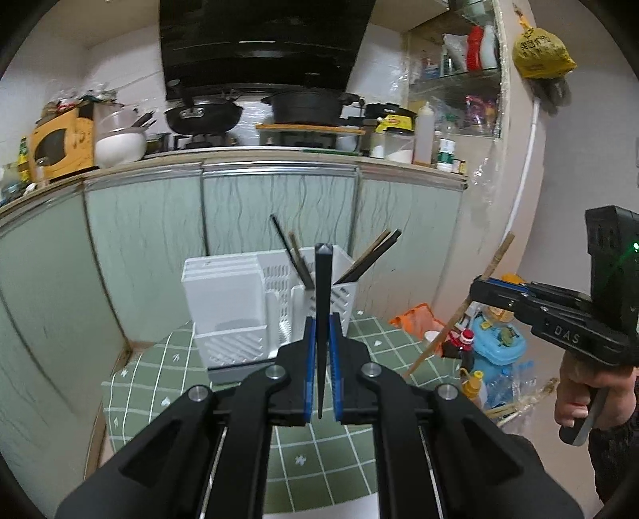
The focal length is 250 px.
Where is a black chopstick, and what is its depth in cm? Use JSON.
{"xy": [391, 240], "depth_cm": 30.8}
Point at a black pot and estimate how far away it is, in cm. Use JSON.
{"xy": [316, 107], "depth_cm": 76.0}
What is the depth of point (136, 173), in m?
0.53
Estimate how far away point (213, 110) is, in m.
0.67
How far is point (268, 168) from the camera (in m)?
0.63
